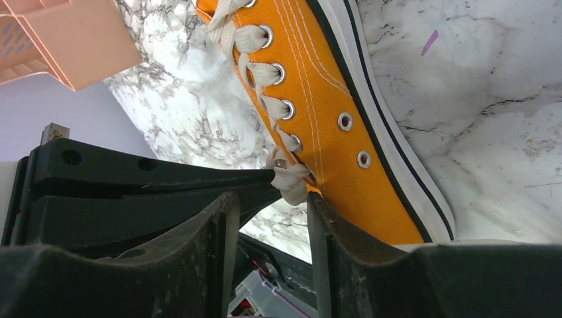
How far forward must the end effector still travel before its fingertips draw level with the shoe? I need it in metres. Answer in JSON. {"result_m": 0.034}
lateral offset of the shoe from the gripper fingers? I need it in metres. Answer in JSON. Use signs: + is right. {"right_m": 0.009}
